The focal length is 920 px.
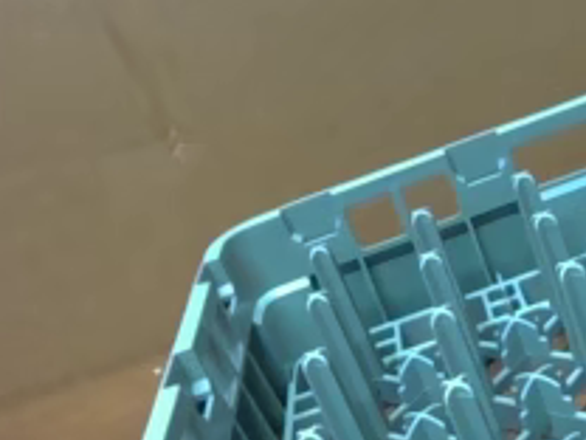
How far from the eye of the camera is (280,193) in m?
0.63

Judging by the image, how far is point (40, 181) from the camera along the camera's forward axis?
64.1 cm

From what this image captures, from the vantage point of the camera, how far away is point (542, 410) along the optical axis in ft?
1.33

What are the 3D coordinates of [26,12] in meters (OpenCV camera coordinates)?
(-0.158, -0.126, 0.600)

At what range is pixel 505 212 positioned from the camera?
49.2 centimetres

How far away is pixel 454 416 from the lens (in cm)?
31.0

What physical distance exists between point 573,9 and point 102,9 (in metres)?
0.29

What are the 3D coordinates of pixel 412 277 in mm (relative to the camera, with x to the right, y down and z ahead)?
(68, 32, 504)

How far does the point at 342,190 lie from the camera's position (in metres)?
0.49

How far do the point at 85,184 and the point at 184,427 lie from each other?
0.31 metres

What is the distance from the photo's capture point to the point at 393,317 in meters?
0.51

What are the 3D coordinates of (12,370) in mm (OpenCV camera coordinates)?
(-198, 110, 699)

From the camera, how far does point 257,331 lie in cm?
49.3

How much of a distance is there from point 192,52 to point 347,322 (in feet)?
0.69

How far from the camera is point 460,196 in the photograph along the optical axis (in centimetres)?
49.1

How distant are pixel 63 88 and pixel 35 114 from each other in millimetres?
26

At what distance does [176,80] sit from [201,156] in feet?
0.17

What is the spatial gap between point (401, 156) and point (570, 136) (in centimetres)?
11.6
